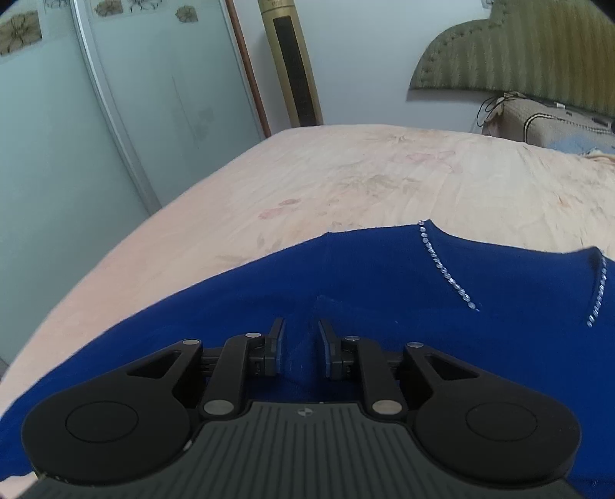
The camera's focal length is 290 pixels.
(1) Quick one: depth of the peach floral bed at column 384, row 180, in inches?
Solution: It's about 13.9 inches away.
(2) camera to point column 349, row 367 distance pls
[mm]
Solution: About 88 millimeters from the camera.
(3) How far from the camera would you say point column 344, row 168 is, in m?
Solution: The camera is 0.403 meters from point column 344, row 168.
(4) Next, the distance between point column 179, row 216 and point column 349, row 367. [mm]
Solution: Around 384 millimeters, point to point.
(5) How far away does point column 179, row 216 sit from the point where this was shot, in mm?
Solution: Maybe 399 millimeters.
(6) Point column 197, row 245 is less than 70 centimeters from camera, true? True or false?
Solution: true
